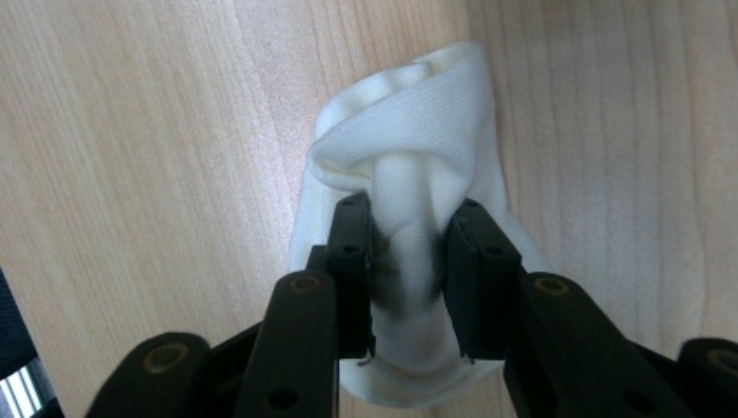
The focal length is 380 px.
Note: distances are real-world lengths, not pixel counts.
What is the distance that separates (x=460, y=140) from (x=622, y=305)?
8.5 cm

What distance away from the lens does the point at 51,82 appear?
4.82 inches

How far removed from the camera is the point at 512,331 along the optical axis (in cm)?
7.7

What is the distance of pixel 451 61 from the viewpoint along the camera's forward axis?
0.090 meters

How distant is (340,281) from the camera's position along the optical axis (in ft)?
0.254

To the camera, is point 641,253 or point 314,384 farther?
point 641,253

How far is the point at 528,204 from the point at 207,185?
10.4cm

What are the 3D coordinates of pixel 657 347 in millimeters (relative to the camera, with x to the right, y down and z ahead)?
(97, 46, 125)

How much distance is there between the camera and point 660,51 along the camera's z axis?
106 millimetres

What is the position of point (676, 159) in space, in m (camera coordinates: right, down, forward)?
(0.092, -0.015, 0.112)

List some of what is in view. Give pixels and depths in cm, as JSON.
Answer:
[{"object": "table", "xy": [131, 131], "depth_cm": 12.4}, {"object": "sock", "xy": [418, 175], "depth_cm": 9.1}]

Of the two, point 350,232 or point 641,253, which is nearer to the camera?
point 350,232

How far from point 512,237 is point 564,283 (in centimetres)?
3.8

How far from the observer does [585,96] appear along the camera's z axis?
4.35 inches

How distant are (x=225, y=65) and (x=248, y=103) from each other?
0.013 m

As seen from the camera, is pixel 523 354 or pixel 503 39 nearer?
pixel 523 354

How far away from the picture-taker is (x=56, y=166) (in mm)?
129

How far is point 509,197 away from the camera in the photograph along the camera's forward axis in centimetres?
11.3
